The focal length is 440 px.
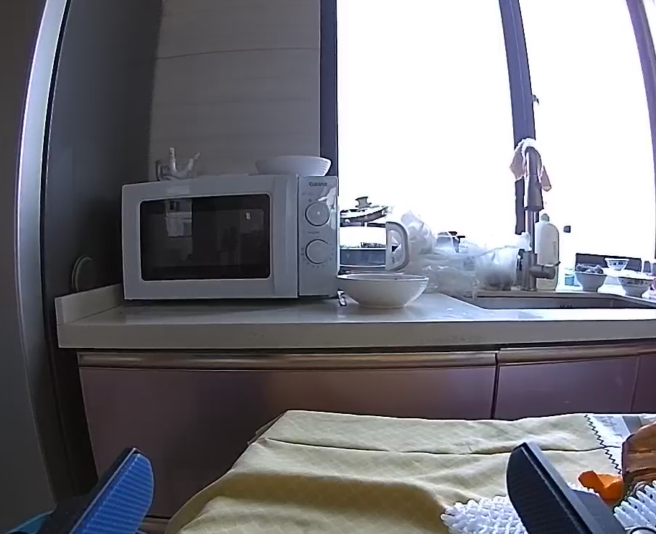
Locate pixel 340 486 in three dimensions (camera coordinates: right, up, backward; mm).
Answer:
(10, -172, -320)

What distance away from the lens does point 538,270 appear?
1.186 m

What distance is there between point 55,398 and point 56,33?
0.643 meters

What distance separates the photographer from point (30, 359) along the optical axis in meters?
0.572

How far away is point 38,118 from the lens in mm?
590

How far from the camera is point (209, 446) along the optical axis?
0.669 meters

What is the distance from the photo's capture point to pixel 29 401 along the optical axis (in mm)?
559

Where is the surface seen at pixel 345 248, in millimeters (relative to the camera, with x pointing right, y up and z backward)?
(47, 51, -1202)

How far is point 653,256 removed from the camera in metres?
1.466

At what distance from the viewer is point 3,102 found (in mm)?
541

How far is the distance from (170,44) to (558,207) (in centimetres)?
132.6

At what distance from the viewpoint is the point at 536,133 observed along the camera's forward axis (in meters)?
1.388

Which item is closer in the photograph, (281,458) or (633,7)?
(281,458)

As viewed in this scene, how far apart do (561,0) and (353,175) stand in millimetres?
1201

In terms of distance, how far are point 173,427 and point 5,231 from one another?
0.423 m

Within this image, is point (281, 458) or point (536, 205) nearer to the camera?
point (281, 458)

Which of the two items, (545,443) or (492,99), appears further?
(492,99)

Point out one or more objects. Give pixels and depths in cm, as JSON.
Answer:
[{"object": "counter", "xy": [432, 320], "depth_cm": 69.5}, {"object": "microwave", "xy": [231, 238], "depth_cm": 86.0}]
